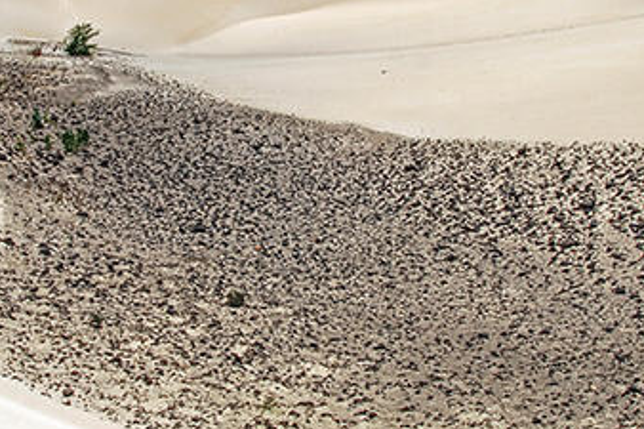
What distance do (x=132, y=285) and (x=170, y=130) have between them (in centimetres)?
525

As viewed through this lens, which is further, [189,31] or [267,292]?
[189,31]

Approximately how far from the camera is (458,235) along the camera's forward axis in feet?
34.4

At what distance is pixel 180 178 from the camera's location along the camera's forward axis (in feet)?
38.5

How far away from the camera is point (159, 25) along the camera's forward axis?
27.0m

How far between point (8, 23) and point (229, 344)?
63.1 ft

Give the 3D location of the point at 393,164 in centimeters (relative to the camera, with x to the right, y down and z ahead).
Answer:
(81, -57, 1294)

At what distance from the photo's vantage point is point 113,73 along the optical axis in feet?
57.2

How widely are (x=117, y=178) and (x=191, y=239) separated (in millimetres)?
1876

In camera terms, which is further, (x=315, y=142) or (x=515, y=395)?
(x=315, y=142)

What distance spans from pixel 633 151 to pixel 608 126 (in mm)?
1383

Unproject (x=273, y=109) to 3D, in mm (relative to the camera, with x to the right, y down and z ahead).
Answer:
(-705, -1513, 16114)

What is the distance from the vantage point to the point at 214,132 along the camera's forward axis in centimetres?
1377

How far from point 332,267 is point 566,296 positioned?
1940mm

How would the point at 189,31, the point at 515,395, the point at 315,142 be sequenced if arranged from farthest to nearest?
1. the point at 189,31
2. the point at 315,142
3. the point at 515,395

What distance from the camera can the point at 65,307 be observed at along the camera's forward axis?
799 cm

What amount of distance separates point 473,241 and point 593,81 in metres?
6.39

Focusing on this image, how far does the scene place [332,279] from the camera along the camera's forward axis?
9.26m

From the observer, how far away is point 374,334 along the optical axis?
26.5 feet

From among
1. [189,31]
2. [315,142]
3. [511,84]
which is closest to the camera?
[315,142]

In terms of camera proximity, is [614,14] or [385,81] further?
[614,14]

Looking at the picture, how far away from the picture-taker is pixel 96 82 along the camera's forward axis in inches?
638

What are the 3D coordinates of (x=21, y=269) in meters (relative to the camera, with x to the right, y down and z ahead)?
(-2.34, 0.43, 8.62)
